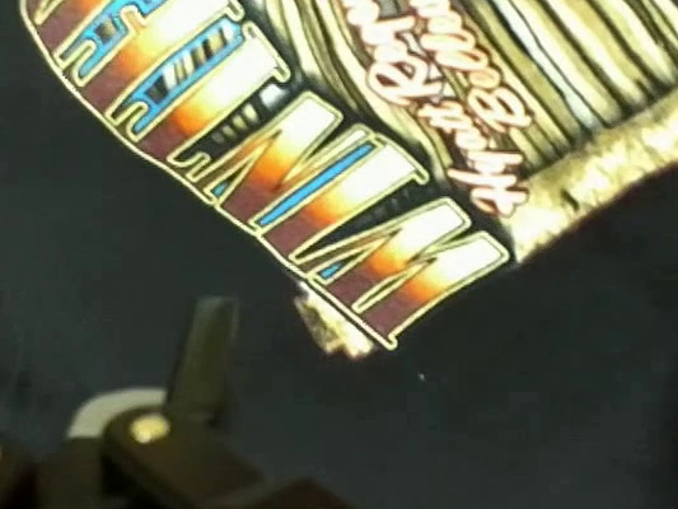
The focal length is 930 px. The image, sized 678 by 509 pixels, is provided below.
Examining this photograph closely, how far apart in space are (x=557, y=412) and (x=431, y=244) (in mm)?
50

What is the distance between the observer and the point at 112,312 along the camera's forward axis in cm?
28.2

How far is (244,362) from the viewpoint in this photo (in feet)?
0.88

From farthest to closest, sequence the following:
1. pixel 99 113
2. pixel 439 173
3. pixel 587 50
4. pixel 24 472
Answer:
pixel 99 113
pixel 439 173
pixel 587 50
pixel 24 472

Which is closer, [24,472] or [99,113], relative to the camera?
[24,472]

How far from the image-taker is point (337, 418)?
0.856ft

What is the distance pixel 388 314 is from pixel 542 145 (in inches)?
2.48

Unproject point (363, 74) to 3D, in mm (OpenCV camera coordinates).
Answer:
(6, -43, 221)

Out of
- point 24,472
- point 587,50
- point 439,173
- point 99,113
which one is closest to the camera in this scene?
point 24,472

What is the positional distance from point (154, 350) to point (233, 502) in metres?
0.19

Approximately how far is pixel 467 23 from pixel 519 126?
0.084ft

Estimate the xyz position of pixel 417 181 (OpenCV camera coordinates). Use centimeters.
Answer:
(1.9, -1.8, 22.5)

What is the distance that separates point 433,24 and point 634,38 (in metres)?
0.04

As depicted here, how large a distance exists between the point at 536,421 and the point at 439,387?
26 mm

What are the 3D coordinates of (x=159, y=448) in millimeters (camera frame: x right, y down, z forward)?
(-21, 23, 109)

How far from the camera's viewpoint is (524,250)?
21.8 centimetres

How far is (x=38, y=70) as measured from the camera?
0.26 metres

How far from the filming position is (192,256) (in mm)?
263

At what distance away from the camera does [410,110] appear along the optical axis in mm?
219

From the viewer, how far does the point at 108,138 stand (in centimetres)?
25.8

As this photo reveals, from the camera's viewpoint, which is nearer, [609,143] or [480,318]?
[609,143]

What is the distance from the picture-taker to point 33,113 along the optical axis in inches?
10.45

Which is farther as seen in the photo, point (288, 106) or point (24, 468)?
point (288, 106)
